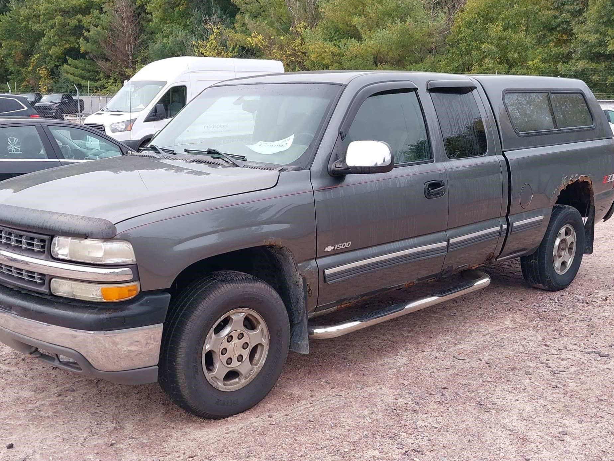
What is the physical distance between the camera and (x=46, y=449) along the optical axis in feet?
11.6

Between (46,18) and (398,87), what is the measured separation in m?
55.0

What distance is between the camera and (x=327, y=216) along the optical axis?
163 inches

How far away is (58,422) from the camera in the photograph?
3.82 meters

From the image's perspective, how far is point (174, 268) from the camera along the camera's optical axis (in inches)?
136

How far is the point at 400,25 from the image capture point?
995 inches

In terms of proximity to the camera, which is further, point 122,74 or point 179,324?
point 122,74

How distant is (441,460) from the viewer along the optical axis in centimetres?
353

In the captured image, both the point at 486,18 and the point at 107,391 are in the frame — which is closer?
the point at 107,391

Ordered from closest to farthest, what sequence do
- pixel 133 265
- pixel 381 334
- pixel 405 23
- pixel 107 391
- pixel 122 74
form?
1. pixel 133 265
2. pixel 107 391
3. pixel 381 334
4. pixel 405 23
5. pixel 122 74

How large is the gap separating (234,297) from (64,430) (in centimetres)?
123

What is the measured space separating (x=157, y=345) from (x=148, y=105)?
12.7m

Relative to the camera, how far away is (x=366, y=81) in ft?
15.1

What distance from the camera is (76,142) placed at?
321 inches

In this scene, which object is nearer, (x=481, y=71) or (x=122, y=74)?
(x=481, y=71)

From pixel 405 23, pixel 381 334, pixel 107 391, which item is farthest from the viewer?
pixel 405 23

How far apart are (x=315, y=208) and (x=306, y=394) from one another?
1186 millimetres

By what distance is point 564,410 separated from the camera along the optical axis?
4142 millimetres

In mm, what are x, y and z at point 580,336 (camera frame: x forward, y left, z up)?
(5431, -2140, -833)

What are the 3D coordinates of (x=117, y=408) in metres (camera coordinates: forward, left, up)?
(4.01, 1.15, -1.08)

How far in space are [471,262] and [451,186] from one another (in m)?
0.77

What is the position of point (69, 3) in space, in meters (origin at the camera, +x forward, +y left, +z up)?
(51.69, 18.30, 17.45)

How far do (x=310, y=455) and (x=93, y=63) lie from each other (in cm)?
5244
